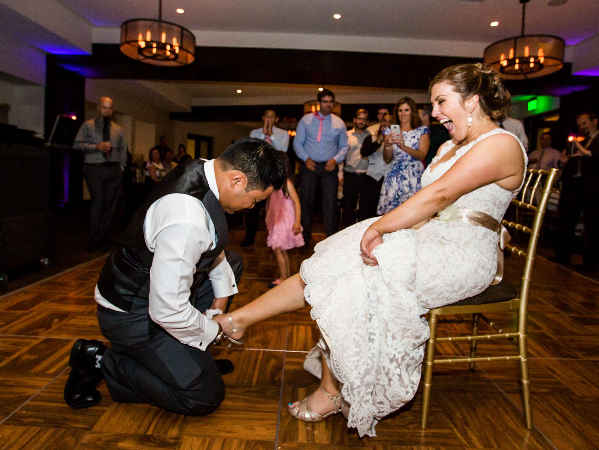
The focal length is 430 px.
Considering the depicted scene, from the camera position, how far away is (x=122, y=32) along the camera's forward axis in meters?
4.76

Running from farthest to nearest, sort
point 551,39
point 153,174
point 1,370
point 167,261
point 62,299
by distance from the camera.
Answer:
point 153,174
point 551,39
point 62,299
point 1,370
point 167,261

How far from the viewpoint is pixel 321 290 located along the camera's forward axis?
1315mm

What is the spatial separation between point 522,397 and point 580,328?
1.37 meters

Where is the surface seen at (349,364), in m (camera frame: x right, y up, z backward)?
(0.15, -0.41, -1.26)

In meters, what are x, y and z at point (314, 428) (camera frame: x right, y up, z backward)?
(0.05, -0.68, -1.44)

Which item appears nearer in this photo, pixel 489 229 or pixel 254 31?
pixel 489 229

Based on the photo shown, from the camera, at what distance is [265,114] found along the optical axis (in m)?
4.20

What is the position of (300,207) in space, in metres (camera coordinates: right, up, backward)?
(0.01, 0.14, -3.47)

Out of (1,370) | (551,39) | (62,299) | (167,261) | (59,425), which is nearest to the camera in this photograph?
(167,261)

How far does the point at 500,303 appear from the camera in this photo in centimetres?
148

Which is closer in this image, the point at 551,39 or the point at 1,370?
the point at 1,370

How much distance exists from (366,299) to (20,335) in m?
1.76

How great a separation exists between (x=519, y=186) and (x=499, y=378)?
88 centimetres

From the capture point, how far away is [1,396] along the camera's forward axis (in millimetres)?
1530

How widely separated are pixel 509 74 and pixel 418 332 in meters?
4.76

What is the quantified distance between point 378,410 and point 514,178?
0.86m

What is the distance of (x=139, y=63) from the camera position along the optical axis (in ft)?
22.5

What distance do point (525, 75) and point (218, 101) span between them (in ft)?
32.6

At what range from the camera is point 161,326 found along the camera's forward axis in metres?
1.27

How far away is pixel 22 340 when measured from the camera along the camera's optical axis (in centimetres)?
201

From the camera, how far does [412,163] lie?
11.1 feet
